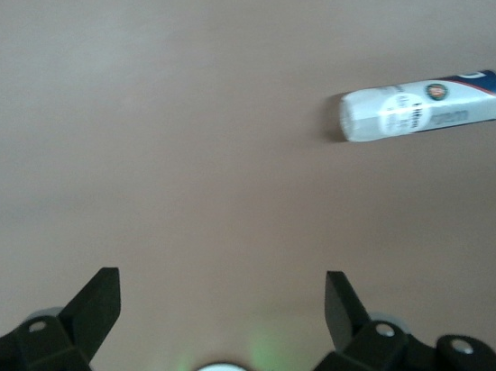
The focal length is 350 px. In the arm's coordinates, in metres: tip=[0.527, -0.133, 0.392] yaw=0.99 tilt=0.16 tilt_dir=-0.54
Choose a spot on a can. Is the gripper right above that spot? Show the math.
Can: pixel (375, 113)
Going straight down, the gripper lands at: (236, 136)
Gap right in the image ≈ 0.190 m
Gap up in the image ≈ 0.040 m
Image right, in the arm's axes = (cos(yaw), sin(yaw)) = (cos(0.99), sin(0.99)) = (0.549, 0.836)
Image up, in the arm's axes = (-sin(yaw), cos(yaw)) = (-0.836, 0.549)
Move = gap right · image right + gap up · image up = 0.190 · (0.549, 0.836) + 0.040 · (-0.836, 0.549) = (0.071, 0.181) m
Goal = tip + move = (0.527, -0.133) + (0.071, 0.181) = (0.598, 0.048) m
Distance to move = √(0.071² + 0.181²) = 0.194 m
Lined up (within 0.02 m)? 0.194 ≥ 0.02, so no
